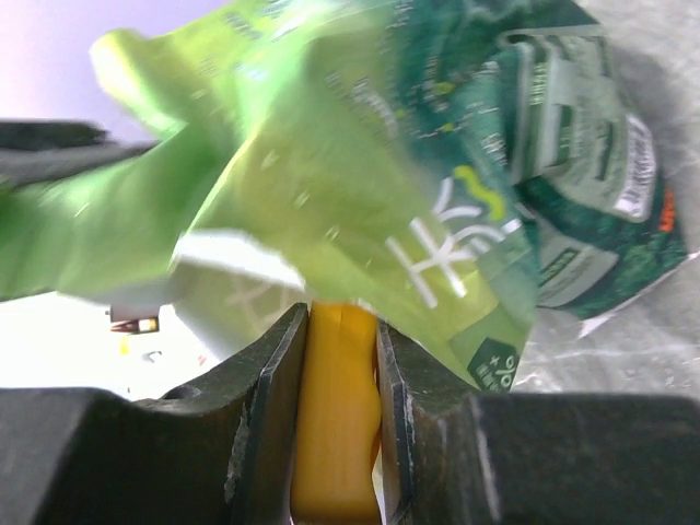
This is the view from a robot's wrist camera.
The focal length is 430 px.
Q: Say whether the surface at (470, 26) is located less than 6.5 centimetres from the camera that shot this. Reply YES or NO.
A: NO
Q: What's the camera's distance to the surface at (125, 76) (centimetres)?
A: 14.7 centimetres.
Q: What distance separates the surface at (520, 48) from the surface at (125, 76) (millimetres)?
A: About 141 millimetres.
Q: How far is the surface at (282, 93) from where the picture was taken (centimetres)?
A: 12.4 centimetres.
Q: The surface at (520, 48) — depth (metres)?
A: Somewhere near 0.156 metres.
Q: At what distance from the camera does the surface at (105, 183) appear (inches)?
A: Estimated at 4.5 inches.
